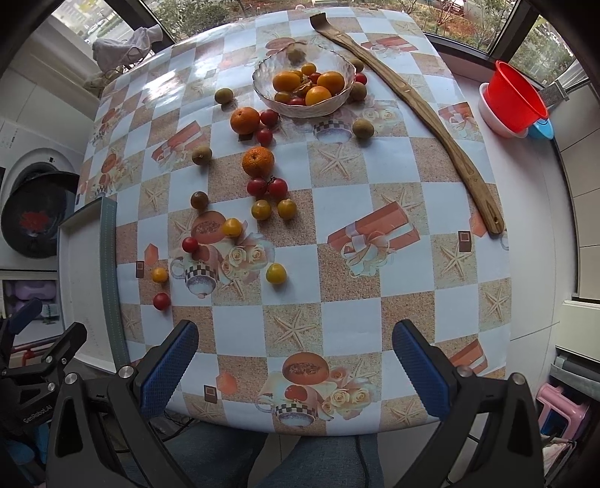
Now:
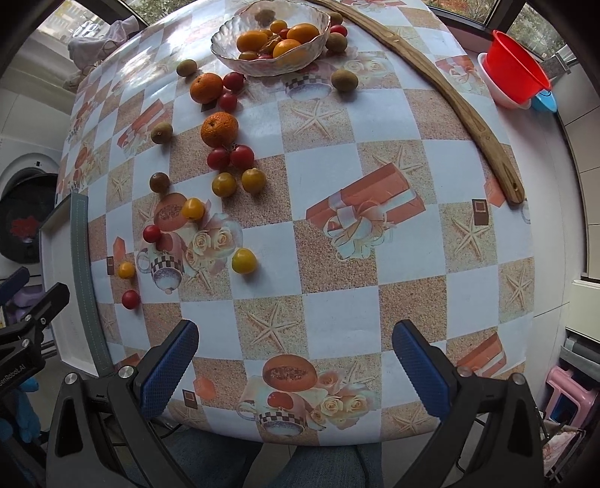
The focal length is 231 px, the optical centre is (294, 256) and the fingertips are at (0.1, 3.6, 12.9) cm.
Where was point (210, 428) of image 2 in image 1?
[226, 421]
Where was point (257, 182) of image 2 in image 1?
[291, 211]
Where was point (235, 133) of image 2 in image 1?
[272, 166]
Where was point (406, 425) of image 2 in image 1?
[401, 417]
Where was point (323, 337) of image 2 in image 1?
[335, 338]
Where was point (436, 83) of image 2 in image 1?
[436, 132]
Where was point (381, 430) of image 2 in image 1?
[380, 421]
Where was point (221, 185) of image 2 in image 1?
[260, 210]
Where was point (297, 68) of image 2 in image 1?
[325, 114]
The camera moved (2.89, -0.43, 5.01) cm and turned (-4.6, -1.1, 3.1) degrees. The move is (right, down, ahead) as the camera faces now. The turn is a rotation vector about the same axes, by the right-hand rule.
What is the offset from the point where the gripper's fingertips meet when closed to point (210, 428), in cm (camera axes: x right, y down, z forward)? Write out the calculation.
Match in image 1: (226, 421)
Lens distortion: too large to triangulate
Depth by eye ≈ 21.5 cm
Right of the camera ≈ -10.4 cm
Down from the camera ≈ 21.4 cm
From the fingertips = (right, down, depth) − fingertips = (-10.4, 21.4, 21.5) − (0.1, 3.6, 12.9) = (-10.5, 17.8, 8.6) cm
Between the fingers? no
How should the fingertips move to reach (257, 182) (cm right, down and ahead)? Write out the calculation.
Match in image 1: (291, 211)
Lens distortion: small
With the camera's turn undone = (291, 211) rotated by (4.6, 1.1, -3.1) degrees = (292, 192)
Disparity in x = 292 − 257 = 35 px
Pixels from centre = 292 − 294 = -2 px
Depth = (focal length × move right − pixels from centre × move ahead) ÷ disparity = (231 × 2.89 − (-2) × 5.01) ÷ 35 = (667.59 − (-10.02)) ÷ 35 = 677.61 ÷ 35 = 19.4 cm
Right of the camera ≈ -3.2 cm
Down from the camera ≈ -6.5 cm
From the fingertips = (right, down, depth) − fingertips = (-3.2, -6.5, 19.4) − (0.1, 3.6, 12.9) = (-3.3, -10.1, 6.5) cm
Between the fingers? no
